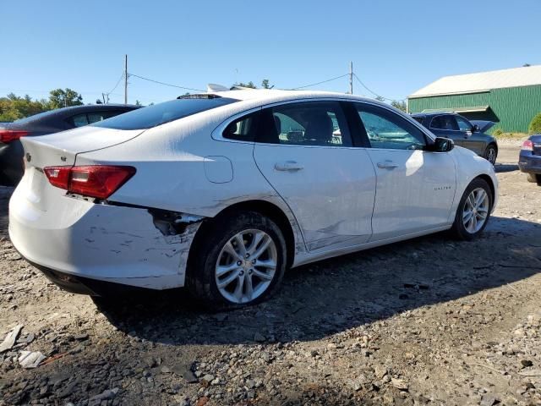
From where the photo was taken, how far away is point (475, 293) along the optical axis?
3738 millimetres

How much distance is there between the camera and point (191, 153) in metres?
2.98

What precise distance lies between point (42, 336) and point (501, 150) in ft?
73.7

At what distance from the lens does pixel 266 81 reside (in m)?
65.1

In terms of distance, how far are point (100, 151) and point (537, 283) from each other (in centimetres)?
369

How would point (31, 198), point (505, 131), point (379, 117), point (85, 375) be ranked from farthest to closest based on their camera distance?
point (505, 131), point (379, 117), point (31, 198), point (85, 375)

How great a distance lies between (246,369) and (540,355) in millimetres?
1780

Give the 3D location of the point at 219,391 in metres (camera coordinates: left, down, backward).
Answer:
(0.27, 0.99, -2.39)

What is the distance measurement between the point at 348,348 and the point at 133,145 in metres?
1.85

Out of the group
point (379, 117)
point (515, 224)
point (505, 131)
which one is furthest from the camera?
point (505, 131)

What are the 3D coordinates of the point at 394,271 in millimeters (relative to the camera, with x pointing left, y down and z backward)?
(-1151, 632, -4227)

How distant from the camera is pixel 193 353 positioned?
9.00 ft

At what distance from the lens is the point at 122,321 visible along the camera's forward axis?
3127mm

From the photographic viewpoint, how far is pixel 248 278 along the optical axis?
3.32 meters

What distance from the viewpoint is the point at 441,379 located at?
2.51 metres

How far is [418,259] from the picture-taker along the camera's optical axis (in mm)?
4570

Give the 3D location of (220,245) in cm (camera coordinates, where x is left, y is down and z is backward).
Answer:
(34, 29, -307)

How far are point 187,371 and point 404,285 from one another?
2.10m

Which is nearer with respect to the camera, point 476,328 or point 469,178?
point 476,328

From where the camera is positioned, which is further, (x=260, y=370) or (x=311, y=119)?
(x=311, y=119)

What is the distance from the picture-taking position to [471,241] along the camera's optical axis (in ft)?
17.1

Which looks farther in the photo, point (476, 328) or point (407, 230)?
point (407, 230)

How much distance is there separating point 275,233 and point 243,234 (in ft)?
0.85
